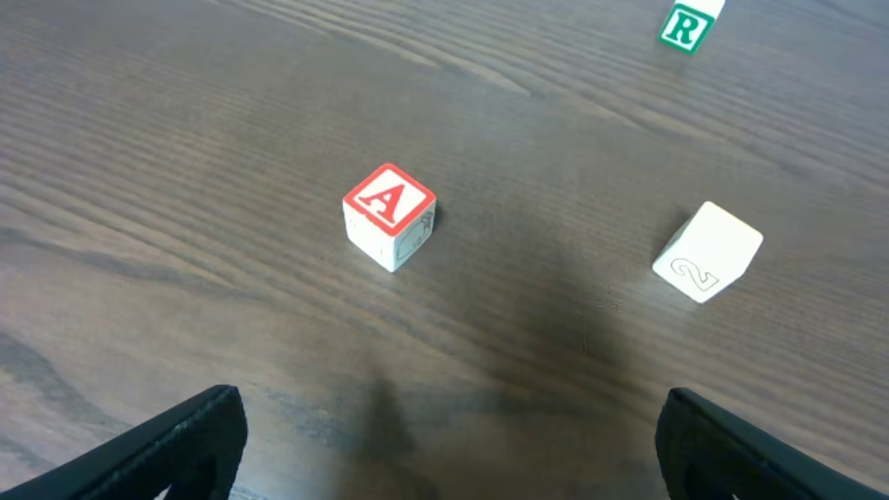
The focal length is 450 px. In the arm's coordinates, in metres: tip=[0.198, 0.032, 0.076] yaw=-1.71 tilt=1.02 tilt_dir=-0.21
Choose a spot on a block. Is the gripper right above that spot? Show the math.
Block: pixel (704, 257)
Spot straight below the gripper: (418, 463)
Error right in the image ≈ 0.124 m
Error up in the image ≈ 0.083 m
Image right, in the arm's axes = (cos(yaw), sin(yaw)) = (cos(-1.71), sin(-1.71)) = (-0.139, -0.990)
Image up, in the arm's axes = (-sin(yaw), cos(yaw)) = (0.990, -0.139)
Move = error right · image right + error up · image up = 0.124 · (-0.139, -0.990) + 0.083 · (0.990, -0.139) = (0.065, -0.134) m
New position = tip + move = (0.198, 0.032) + (0.065, -0.134) = (0.263, -0.102) m
Distance to move = √(0.065² + (-0.134)²) = 0.149 m
Lined up (within 0.02 m)? 0.149 ≥ 0.02, so no
